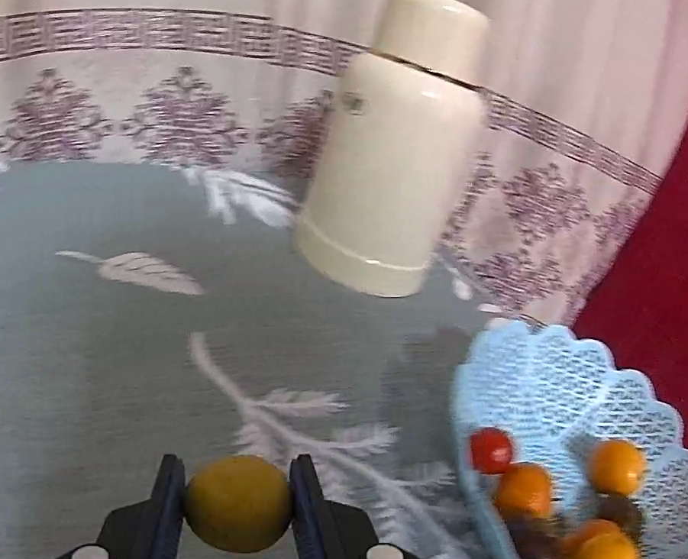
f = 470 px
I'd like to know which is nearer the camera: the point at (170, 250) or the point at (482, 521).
the point at (482, 521)

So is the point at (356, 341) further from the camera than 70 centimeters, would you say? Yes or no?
no

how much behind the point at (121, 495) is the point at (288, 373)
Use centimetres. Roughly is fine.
10 centimeters

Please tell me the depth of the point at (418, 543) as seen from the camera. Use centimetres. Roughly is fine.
20 centimeters

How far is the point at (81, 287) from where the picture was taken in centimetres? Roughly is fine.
27 centimeters

